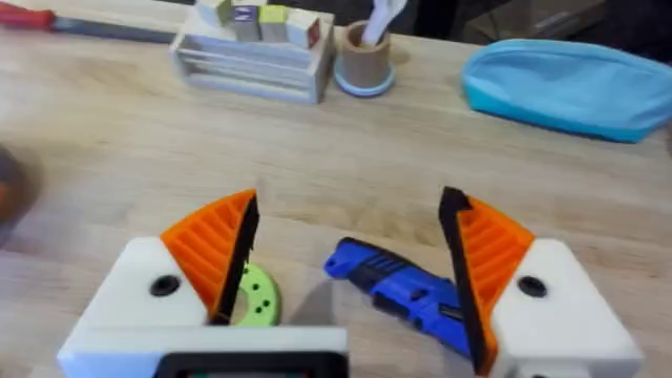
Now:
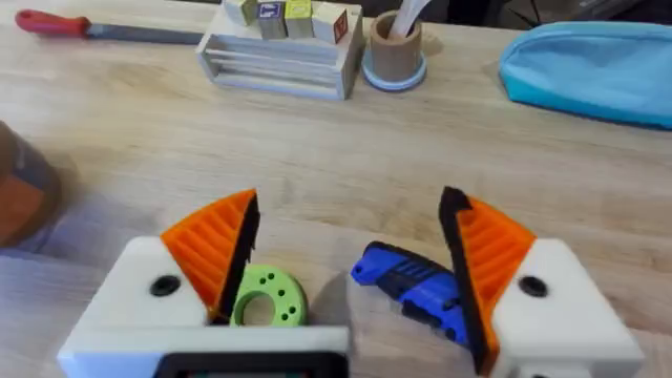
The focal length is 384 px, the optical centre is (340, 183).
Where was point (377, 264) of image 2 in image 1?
[349, 258]
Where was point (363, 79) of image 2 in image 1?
[335, 84]
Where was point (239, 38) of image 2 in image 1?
[214, 39]
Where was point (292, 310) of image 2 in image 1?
[266, 303]
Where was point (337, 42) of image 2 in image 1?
[310, 48]
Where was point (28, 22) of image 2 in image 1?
out of view
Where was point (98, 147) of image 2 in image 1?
[65, 143]
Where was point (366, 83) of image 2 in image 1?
[338, 88]
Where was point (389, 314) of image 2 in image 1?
[360, 306]
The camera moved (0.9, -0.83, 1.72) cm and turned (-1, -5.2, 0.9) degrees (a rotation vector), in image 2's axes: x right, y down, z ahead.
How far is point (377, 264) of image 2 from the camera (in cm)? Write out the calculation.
In image 1: (349, 258)
Lens distortion: small
With the camera's turn undone = (349, 258) rotated by (1, 5.2, -0.9) degrees = (385, 251)
Parallax in y = 251 - 264 = -13 px
Pixels from centre = 251 - 183 = 68 px
Depth = (focal length * move down - pixels from centre * move ahead) / parallax = (384 * (-0.83) - 68 * 1.72) / (-13) = (-318.72 - 116.96) / (-13) = -435.68 / (-13) = 33.5 cm
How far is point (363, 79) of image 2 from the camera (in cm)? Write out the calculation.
In image 1: (335, 84)
Lens distortion: small
With the camera's turn undone = (335, 84) rotated by (1, 5.2, -0.9) degrees = (368, 76)
Parallax in x = 368 - 363 = 5 px, too small to triangulate
Depth ≈ 48.9 cm
